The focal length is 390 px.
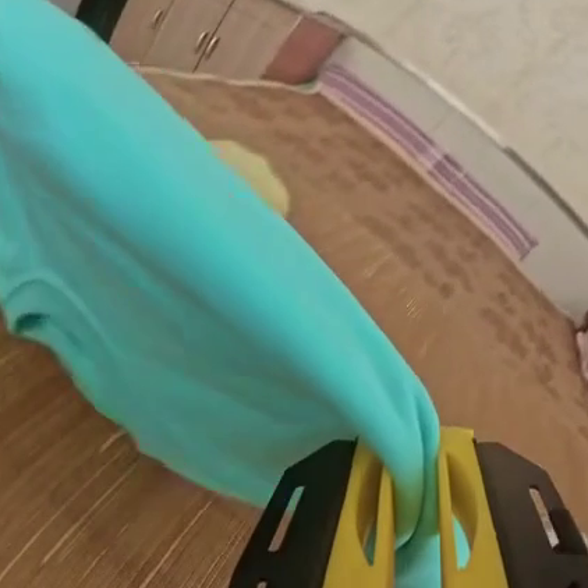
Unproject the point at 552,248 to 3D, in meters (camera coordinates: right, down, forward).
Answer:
(1.085, -0.270, 1.496)

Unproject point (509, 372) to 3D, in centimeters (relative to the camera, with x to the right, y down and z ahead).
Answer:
(51.8, 17.0, 84.3)

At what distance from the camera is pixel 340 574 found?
61 millimetres

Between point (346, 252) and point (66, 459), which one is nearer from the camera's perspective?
point (66, 459)

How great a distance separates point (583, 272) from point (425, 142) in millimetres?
898

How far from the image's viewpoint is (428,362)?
686 mm

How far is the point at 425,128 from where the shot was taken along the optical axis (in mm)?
1682

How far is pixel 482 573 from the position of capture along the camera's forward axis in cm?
5.3

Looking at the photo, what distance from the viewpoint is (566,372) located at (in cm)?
106.8

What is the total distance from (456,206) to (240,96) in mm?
974

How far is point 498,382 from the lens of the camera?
0.781 metres

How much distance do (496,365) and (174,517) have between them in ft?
2.583

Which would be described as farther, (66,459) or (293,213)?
(293,213)

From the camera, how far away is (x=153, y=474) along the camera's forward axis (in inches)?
13.14

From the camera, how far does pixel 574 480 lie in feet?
2.150

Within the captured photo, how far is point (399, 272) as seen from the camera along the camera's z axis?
2.932 ft

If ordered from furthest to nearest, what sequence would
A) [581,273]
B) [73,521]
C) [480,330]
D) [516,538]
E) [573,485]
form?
[581,273] > [480,330] > [573,485] > [73,521] > [516,538]

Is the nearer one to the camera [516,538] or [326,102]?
[516,538]

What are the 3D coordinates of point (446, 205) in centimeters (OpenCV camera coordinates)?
(60.1, -39.4, 157.7)

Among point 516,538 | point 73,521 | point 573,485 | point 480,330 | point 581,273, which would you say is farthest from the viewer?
point 581,273

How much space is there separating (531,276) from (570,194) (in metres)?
0.412

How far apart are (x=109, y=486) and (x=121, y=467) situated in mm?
22
